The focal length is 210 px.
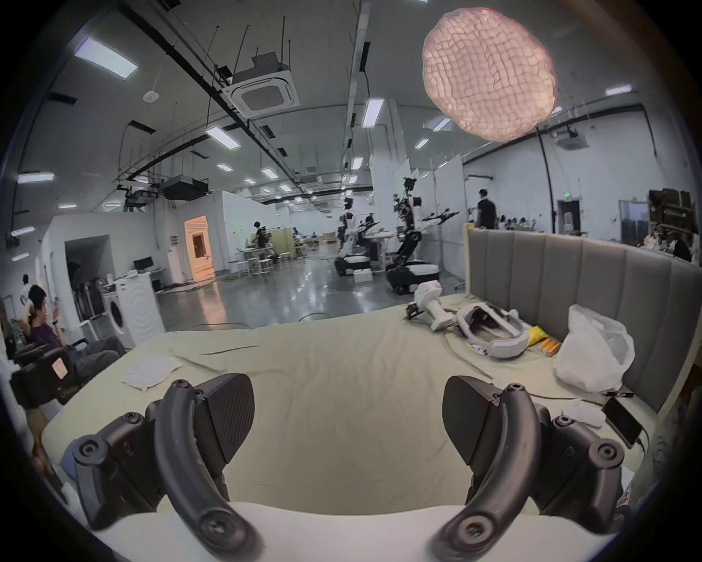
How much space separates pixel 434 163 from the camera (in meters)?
6.319

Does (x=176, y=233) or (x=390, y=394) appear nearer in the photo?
(x=390, y=394)

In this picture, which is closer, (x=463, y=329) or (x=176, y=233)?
(x=463, y=329)

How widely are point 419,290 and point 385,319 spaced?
213 millimetres

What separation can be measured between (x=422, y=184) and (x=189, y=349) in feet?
13.633

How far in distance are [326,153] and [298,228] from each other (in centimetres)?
308.7

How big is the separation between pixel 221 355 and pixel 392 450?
0.728 meters

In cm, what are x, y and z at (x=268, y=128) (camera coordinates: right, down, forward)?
(-268.5, -493.9, 516.4)

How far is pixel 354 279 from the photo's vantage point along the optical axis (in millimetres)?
3565

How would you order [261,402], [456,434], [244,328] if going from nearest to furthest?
1. [456,434]
2. [261,402]
3. [244,328]

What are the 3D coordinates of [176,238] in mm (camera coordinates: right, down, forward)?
(-6213, -1531, 5530)

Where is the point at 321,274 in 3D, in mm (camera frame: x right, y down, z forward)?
(-656, -137, 4490)

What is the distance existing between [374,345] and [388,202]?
18.242 feet

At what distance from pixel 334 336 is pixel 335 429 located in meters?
0.451

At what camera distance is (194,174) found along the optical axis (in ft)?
16.845

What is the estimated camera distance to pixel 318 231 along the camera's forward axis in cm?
682.8

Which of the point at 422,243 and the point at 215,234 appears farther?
the point at 215,234

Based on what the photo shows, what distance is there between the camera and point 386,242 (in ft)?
14.604

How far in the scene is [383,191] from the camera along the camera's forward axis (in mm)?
5578

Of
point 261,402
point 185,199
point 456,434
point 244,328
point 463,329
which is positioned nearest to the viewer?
point 456,434

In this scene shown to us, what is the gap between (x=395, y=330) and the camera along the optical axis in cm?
79.2

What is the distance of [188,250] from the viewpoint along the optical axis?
5.712 meters

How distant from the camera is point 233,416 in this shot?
0.242 feet
